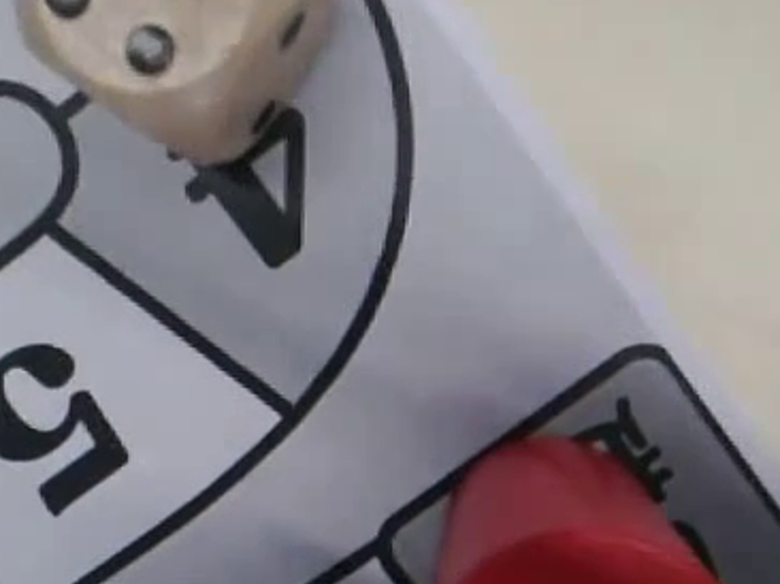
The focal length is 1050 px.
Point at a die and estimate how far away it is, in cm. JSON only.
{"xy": [190, 35], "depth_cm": 12.2}
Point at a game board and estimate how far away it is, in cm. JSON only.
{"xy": [94, 374], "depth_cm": 15.6}
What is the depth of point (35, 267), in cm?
15.5
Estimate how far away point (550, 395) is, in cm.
15.6
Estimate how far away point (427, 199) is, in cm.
15.3
